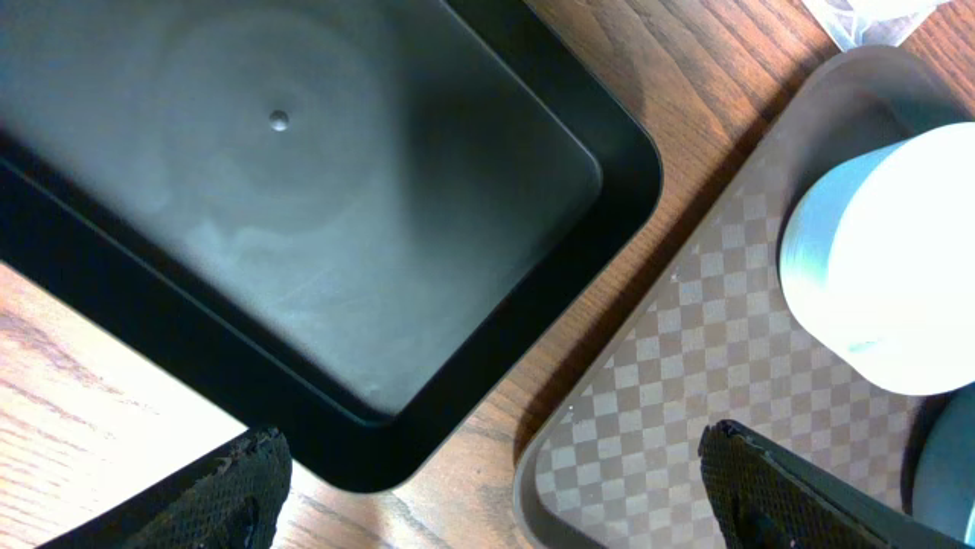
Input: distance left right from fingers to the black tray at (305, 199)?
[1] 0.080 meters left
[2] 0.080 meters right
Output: [1] 0.080 meters left
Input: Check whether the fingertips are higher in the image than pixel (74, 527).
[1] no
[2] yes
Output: [2] yes
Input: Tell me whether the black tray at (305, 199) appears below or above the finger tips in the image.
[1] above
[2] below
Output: [1] above
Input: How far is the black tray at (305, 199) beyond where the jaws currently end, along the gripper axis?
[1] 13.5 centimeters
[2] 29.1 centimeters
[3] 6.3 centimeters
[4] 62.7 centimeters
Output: [1] 13.5 centimeters
